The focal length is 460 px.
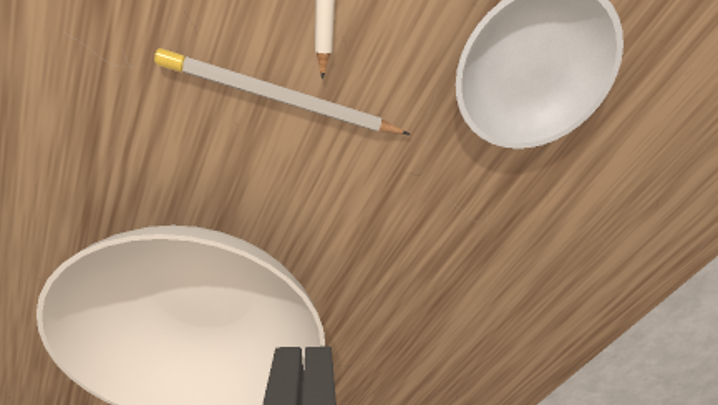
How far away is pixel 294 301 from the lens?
305 millimetres

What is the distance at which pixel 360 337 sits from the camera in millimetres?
359

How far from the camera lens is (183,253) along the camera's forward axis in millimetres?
299

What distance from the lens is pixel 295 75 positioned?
24.9 centimetres

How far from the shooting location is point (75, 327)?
0.942ft

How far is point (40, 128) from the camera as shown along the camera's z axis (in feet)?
0.831

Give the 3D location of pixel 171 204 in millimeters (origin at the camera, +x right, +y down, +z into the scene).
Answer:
(-117, 2, 284)

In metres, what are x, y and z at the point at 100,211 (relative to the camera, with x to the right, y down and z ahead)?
(-0.161, 0.006, 0.283)

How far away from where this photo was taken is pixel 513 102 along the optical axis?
26.1 cm

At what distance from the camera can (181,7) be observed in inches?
8.97
